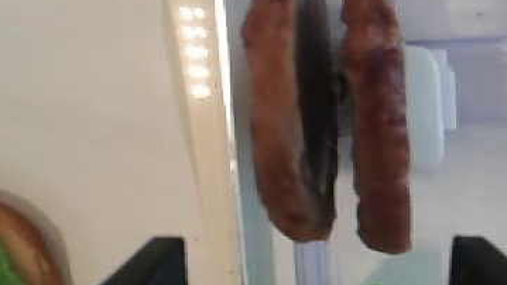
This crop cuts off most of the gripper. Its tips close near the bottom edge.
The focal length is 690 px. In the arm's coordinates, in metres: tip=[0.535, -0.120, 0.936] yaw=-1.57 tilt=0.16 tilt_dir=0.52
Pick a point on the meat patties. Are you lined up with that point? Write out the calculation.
Meat patties: at (329, 106)
Going straight down, the gripper lands at: (337, 161)
Gap right in the image ≈ -0.003 m
Gap up in the image ≈ 0.014 m
Image right, in the arm's axes = (cos(yaw), sin(yaw)) = (cos(-1.57), sin(-1.57)) = (0.001, -1.000)
Image up, in the arm's axes = (-sin(yaw), cos(yaw)) = (1.000, 0.001)
Move = gap right * image right + gap up * image up = -0.003 * (0.001, -1.000) + 0.014 * (1.000, 0.001) = (0.014, 0.003) m
New position = tip + move = (0.535, -0.120) + (0.014, 0.003) = (0.549, -0.117) m
Length of the move = sqrt(0.014^2 + 0.003^2) = 0.014 m
Lined up (within 0.02 m)? 0.014 < 0.02, so yes
